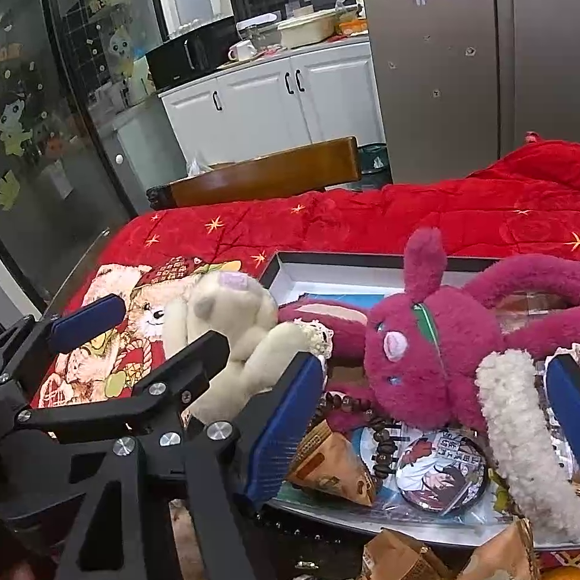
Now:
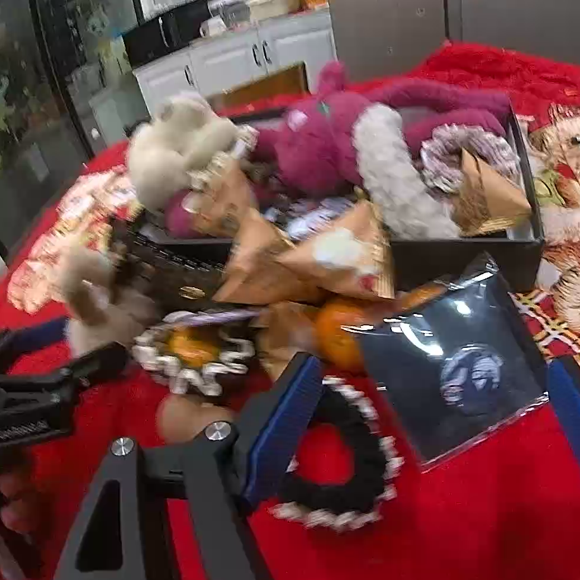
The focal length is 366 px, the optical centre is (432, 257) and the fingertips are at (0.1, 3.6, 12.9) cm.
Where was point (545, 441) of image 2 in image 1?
out of view
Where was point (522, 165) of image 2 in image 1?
out of view
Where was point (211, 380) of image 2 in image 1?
out of view
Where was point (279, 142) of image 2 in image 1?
[372, 366]
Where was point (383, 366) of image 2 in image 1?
out of view
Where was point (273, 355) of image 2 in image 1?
out of view
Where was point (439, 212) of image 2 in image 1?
out of view
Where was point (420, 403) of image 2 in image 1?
out of view
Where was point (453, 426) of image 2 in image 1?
out of view
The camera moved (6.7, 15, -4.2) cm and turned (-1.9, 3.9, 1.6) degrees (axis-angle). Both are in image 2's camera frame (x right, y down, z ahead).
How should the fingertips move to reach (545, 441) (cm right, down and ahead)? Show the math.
In image 1: out of view, so can't triangulate
Estimated depth ~ 14.3 cm
Right of the camera ~ 5.1 cm
Down from the camera ~ 8.3 cm
Offset = (right, down, depth) - fingertips = (5.1, 8.3, 14.3) - (0.1, 3.6, 12.9) = (5.0, 4.7, 1.4) cm
Between the fingers? no
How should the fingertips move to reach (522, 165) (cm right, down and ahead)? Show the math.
In image 1: out of view, so can't triangulate
Estimated depth ~ 24.6 cm
Right of the camera ~ 6.4 cm
Down from the camera ~ -6.4 cm
Offset = (right, down, depth) - fingertips = (6.4, -6.4, 24.6) - (0.1, 3.6, 12.9) = (6.3, -10.0, 11.7) cm
Between the fingers? no
